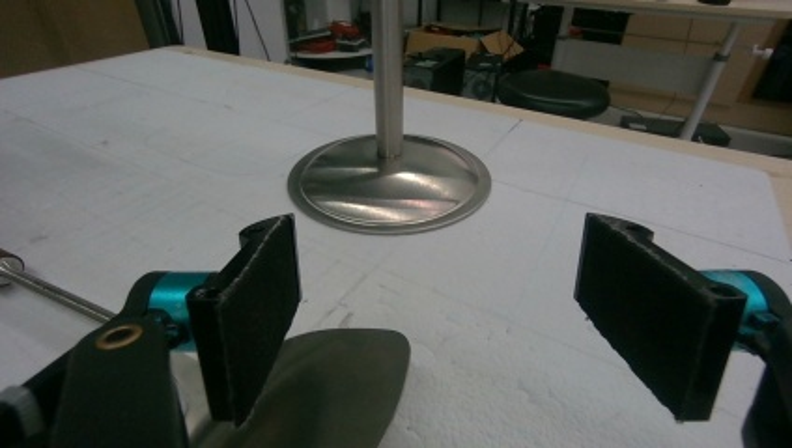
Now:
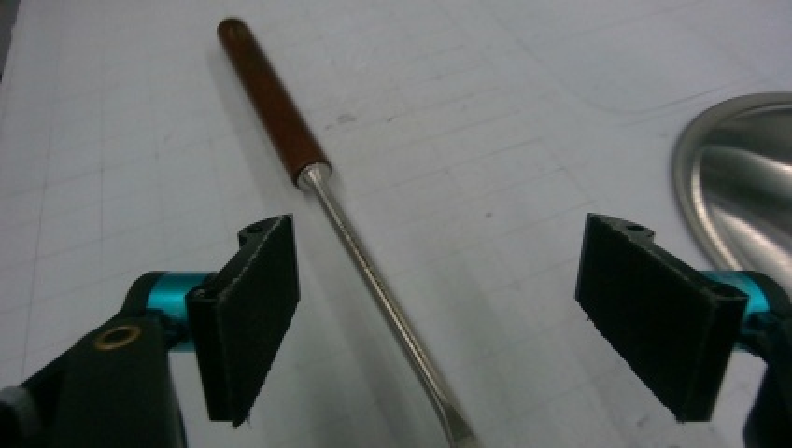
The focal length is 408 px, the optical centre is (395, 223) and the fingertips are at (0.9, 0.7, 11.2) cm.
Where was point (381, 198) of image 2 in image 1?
[80, 268]
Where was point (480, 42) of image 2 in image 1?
[150, 166]
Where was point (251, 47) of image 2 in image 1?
out of view
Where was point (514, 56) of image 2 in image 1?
[178, 167]
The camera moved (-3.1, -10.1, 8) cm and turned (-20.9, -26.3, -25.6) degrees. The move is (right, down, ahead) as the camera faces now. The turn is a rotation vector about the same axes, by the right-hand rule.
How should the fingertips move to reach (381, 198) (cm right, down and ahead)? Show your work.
In image 1: (80, 268)
Lens distortion: small
Corrected for the turn = (80, 268) rotated by (20.9, 26.3, 25.6) degrees = (338, 39)
Parallax in y = 39 - 198 = -159 px
Pixels from centre = 39 - 223 = -184 px
Depth = (focal length · move down - pixels from centre · move ahead) / parallax = (408 · (-10.1) - (-184) · 8) / (-159) = (-4120.8 - (-1472)) / (-159) = -2648.8 / (-159) = 16.7 cm
Right of the camera = (x - centre x) · depth / focal length = (381 - 395) · 16.7 / 408 = -0.6 cm
Down from the camera = (y - centre y) · depth / focal length = (198 - 223) · 16.7 / 408 = -1.0 cm
From the fingertips = (right, down, depth) - fingertips = (-0.6, -1.0, 16.7) - (0.9, 0.7, 11.2) = (-1.5, -1.7, 5.5) cm
Between the fingers? no
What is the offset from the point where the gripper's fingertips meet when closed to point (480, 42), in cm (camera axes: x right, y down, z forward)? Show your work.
In image 1: (150, 166)
Lens distortion: small
Corrected for the turn = (150, 166) rotated by (20.9, 26.3, 25.6) degrees = (420, -45)
Parallax in y = -45 - 42 = -87 px
Pixels from centre = -45 - 223 = -268 px
Depth = (focal length · move down - pixels from centre · move ahead) / parallax = (408 · (-10.1) - (-268) · 8) / (-87) = (-4120.8 - (-2144)) / (-87) = -1976.8 / (-87) = 22.7 cm
Right of the camera = (x - centre x) · depth / focal length = (480 - 395) · 22.7 / 408 = 4.7 cm
Down from the camera = (y - centre y) · depth / focal length = (42 - 223) · 22.7 / 408 = -10.1 cm
From the fingertips = (right, down, depth) - fingertips = (4.7, -10.1, 22.7) - (0.9, 0.7, 11.2) = (3.8, -10.8, 11.5) cm
Between the fingers? no
